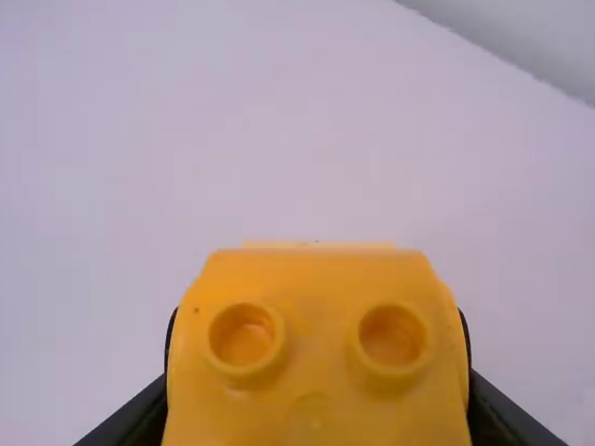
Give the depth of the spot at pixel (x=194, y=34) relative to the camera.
295 mm

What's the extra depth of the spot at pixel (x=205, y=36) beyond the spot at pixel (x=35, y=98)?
39 mm

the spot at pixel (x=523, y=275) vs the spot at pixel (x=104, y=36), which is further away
The spot at pixel (x=104, y=36)

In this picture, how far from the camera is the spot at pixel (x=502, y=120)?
272 mm

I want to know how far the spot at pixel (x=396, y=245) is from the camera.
218 mm

